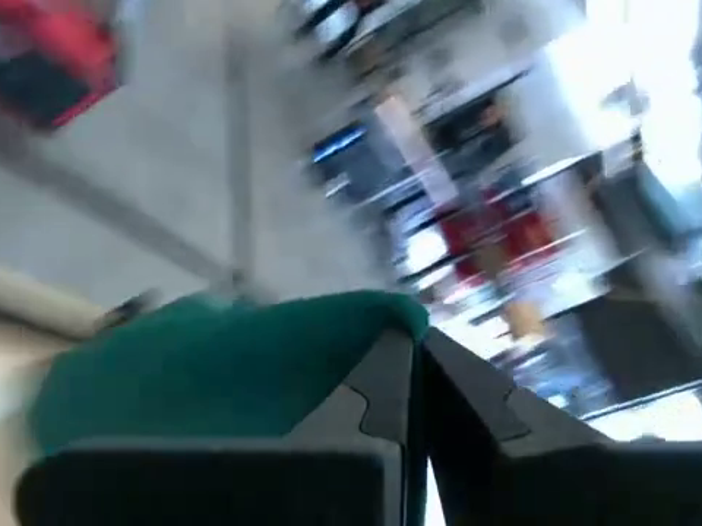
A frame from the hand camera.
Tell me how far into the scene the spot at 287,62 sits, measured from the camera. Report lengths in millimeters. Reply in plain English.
The distance between the lens and the spot at 287,62 is 3371mm.
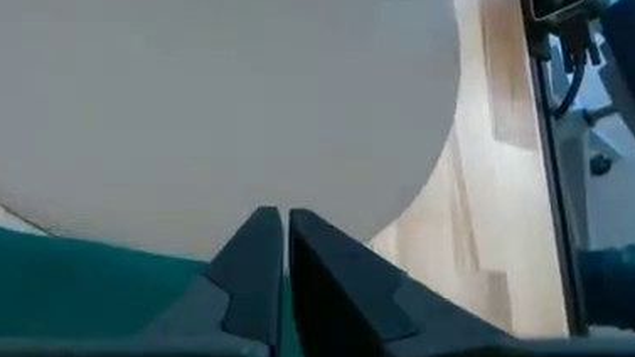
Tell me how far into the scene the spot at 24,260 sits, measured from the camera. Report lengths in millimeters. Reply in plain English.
The distance between the lens and the spot at 24,260 is 202mm.
